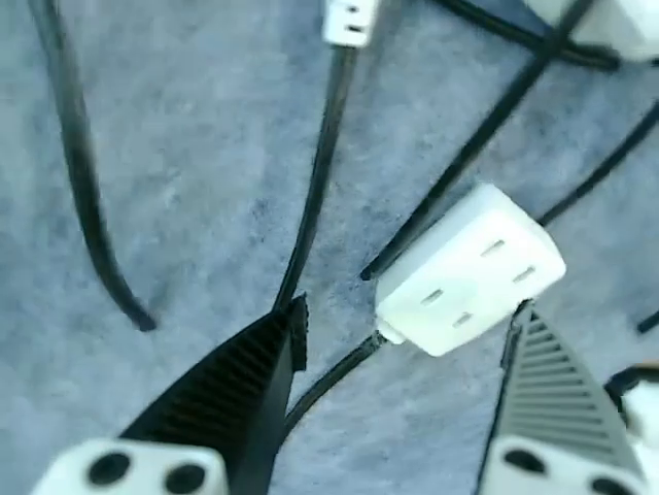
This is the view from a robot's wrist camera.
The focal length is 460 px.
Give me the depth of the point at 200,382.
9.7 cm.
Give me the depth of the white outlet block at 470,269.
13.6 cm.
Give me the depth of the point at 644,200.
15.3 cm.
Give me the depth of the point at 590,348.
18.6 cm.
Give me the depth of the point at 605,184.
14.8 cm.
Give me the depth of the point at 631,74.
13.1 cm.
